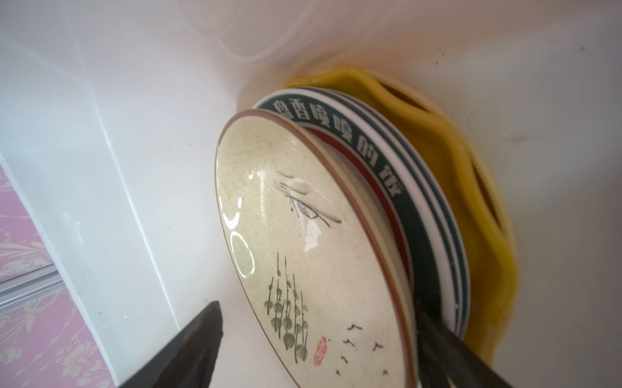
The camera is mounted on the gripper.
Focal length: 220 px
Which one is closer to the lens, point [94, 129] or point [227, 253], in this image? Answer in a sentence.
Point [94, 129] is closer.

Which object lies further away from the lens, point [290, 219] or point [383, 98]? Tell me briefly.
Probably point [290, 219].

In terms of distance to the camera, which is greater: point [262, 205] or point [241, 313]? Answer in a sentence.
It's point [241, 313].

